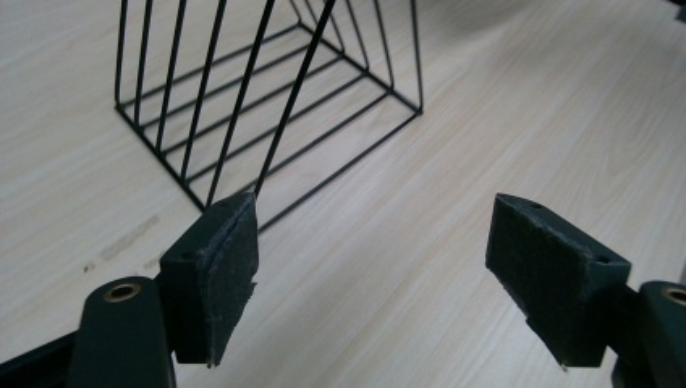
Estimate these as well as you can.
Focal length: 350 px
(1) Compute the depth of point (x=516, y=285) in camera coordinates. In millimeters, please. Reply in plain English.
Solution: Looking through the camera, point (x=516, y=285) is about 89 millimeters away.
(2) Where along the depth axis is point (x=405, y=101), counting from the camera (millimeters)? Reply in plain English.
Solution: The depth of point (x=405, y=101) is 309 millimeters.
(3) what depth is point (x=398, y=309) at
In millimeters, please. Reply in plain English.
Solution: The z-distance from the camera to point (x=398, y=309) is 215 millimeters.
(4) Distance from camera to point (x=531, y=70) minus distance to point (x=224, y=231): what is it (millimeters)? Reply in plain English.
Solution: The distance from the camera to point (x=531, y=70) exceeds that to point (x=224, y=231) by 281 millimeters.
